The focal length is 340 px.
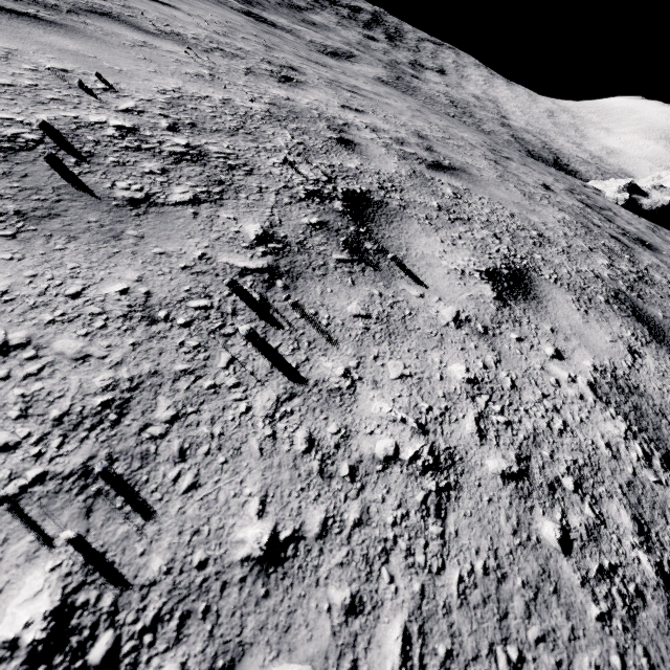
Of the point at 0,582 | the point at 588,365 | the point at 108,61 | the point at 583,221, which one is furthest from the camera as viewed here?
the point at 583,221

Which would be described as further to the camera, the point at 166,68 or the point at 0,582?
the point at 166,68

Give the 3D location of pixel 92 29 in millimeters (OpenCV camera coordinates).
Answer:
(-2122, -2672, 2934)

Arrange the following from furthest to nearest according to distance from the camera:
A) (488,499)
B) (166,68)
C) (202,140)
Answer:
(166,68)
(202,140)
(488,499)

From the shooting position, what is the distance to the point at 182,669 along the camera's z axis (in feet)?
1.70

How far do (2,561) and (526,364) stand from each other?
1651mm

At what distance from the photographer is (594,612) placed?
785 mm

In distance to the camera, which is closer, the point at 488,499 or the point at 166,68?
the point at 488,499

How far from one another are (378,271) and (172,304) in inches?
37.0

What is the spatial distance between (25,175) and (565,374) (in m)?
2.30

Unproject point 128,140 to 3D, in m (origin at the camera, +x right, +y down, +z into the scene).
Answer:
(-1.03, -0.97, 1.67)

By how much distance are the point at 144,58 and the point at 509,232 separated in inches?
134

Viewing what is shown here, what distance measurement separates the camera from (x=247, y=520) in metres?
0.69

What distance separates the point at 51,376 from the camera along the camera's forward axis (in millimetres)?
766

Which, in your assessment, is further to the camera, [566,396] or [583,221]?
[583,221]

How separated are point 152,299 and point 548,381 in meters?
1.53

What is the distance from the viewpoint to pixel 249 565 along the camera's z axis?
639mm

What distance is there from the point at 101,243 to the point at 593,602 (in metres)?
1.71

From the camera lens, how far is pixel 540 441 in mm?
1138

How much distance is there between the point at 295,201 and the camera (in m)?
1.84

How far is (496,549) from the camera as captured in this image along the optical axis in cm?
82

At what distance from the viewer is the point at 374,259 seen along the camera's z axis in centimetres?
169

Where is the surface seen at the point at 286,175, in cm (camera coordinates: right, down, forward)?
(-30, -98, 205)
